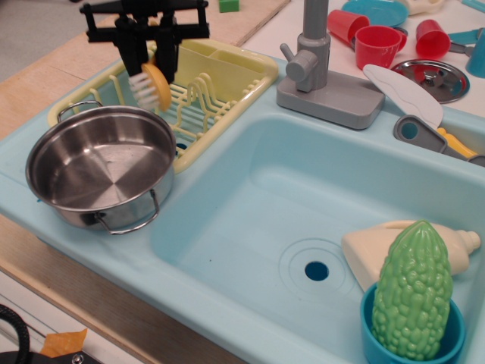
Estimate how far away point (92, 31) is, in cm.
38.2
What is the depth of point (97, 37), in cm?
38.5
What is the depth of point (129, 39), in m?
0.375
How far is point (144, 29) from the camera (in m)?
0.379
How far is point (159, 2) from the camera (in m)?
0.366
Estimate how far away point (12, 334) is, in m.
0.261
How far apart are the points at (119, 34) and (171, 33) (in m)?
0.043
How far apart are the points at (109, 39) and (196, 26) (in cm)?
7.5
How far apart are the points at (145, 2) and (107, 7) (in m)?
0.035
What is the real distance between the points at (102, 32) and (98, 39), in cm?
0.7
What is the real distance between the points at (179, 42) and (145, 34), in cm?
2.9
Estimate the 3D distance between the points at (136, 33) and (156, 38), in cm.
1.9
